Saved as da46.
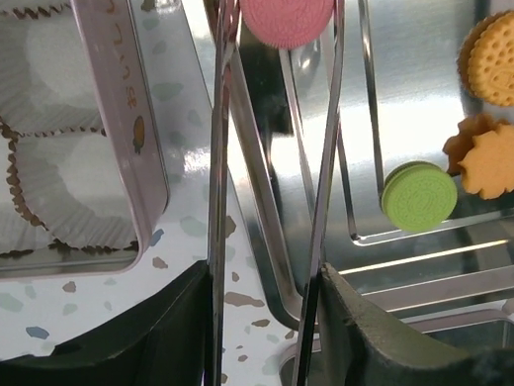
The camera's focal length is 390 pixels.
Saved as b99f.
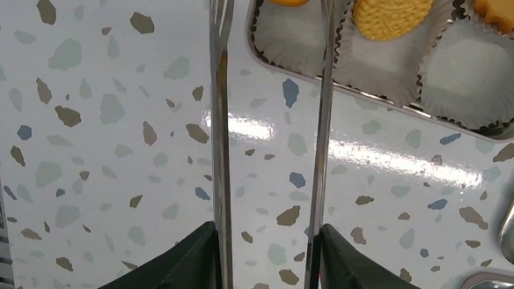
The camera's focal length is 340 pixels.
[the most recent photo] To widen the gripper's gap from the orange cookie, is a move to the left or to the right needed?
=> Left
